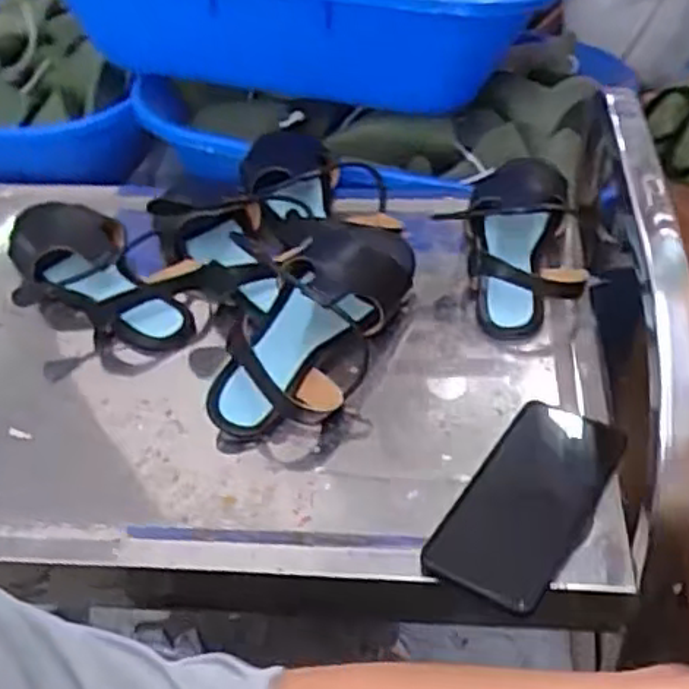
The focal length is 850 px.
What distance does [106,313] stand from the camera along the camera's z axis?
734 millimetres

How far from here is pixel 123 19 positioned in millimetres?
1053

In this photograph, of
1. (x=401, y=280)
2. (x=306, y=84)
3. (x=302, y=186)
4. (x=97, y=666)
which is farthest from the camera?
(x=306, y=84)

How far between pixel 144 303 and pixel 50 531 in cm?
22.8

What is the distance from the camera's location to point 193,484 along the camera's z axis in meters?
0.60

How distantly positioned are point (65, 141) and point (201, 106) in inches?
6.97

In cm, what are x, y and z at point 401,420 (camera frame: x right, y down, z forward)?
(4.4, 5.8, 64.8)

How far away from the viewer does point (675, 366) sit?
0.49 metres

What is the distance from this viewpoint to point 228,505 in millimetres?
586

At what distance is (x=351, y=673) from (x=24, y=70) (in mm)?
1136

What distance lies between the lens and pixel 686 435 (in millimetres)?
488

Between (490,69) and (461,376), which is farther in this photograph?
(490,69)

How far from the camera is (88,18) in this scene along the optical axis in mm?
1056

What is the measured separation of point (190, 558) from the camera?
54.6cm

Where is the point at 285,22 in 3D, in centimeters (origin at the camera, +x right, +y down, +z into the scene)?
(-6.7, -36.9, 96.6)

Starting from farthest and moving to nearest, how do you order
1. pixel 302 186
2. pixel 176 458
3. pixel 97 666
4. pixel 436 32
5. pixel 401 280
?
pixel 436 32 → pixel 302 186 → pixel 401 280 → pixel 176 458 → pixel 97 666

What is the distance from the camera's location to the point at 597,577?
1.673 ft

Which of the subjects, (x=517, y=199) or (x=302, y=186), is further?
(x=302, y=186)

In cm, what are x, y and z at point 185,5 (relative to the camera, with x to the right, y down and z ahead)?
(-18.6, -39.6, 98.9)

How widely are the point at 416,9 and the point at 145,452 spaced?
0.57m

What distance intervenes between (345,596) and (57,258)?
42.9 centimetres

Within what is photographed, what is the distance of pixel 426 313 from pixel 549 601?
29.7 cm

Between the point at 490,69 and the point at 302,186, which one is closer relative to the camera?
the point at 302,186
